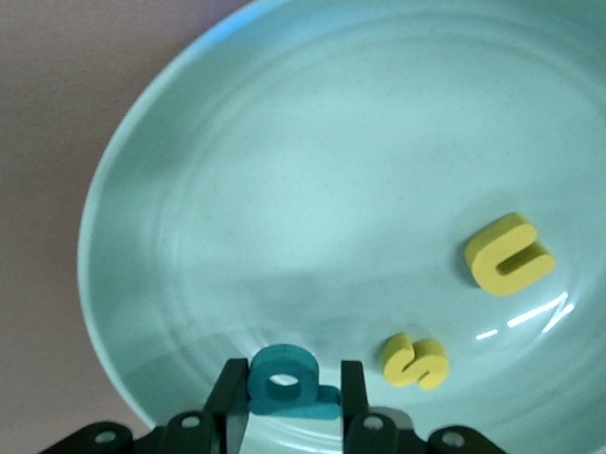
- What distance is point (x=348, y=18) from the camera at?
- 109 mm
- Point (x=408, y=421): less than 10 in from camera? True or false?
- true
